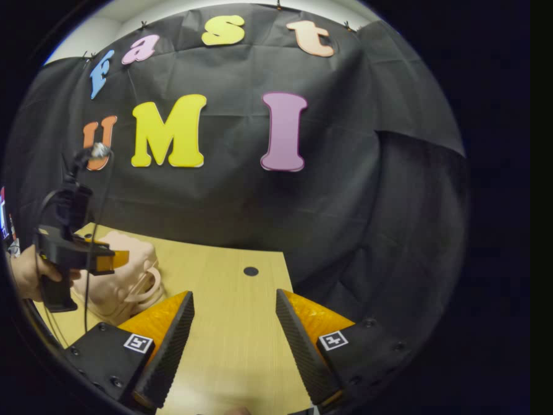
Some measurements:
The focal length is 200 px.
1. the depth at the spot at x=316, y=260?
933 millimetres
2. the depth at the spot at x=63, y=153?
610 millimetres
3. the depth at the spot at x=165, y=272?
594 millimetres
